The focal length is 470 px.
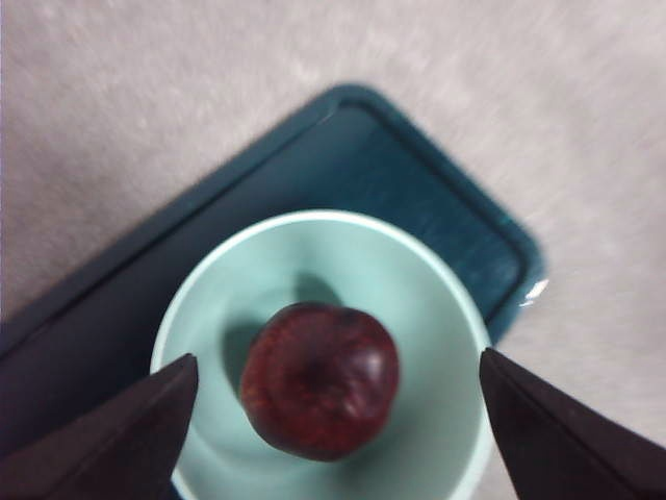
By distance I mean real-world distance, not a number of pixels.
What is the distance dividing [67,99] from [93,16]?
2.31 inches

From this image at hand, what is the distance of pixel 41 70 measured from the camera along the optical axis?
0.831 ft

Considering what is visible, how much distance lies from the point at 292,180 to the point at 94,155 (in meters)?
0.102

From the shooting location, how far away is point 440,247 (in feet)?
0.866

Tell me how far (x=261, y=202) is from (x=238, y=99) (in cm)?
6.8

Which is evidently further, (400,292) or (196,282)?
(400,292)

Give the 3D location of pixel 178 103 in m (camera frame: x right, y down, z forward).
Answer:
(-0.090, -0.082, 0.264)

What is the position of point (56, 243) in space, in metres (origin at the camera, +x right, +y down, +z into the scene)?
(-0.134, -0.003, 0.224)

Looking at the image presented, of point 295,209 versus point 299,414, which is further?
point 295,209

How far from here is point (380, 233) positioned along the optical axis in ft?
0.668

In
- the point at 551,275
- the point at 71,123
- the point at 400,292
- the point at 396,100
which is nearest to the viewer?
the point at 400,292

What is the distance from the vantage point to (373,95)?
0.291 m

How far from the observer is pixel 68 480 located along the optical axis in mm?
74

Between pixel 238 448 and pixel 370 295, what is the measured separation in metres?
0.089

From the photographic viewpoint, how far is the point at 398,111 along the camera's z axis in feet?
0.950

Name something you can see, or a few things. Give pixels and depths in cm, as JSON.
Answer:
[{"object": "pale green bowl", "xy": [429, 302], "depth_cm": 20.8}, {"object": "plum", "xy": [321, 380], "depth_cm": 17.5}, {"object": "dark tray", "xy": [416, 192], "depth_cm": 27.4}]

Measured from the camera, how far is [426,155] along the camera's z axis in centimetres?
28.4

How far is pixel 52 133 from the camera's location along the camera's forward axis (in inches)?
9.54
